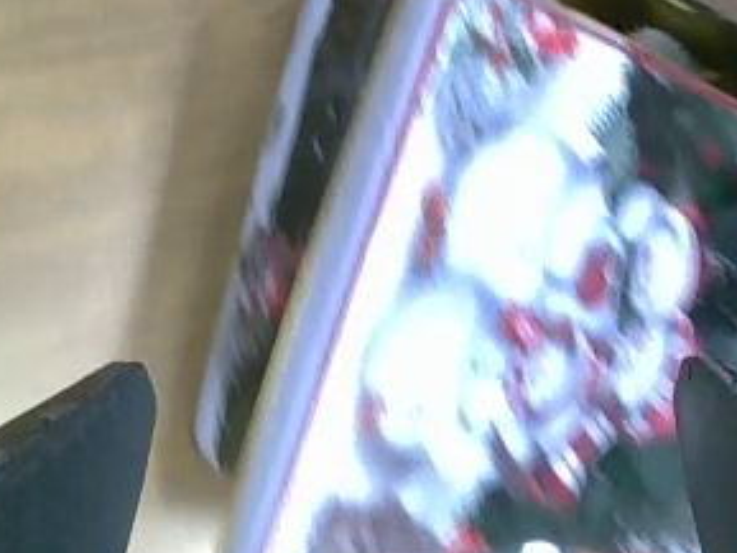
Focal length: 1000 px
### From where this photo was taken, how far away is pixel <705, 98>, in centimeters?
In this image, the depth of pixel <705, 98> is roughly 26.2 cm.

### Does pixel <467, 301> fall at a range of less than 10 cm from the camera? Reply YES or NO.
NO

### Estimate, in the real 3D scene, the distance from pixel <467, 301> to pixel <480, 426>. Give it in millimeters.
Pixel <480, 426> lies at a distance from pixel <467, 301> of about 33 mm.

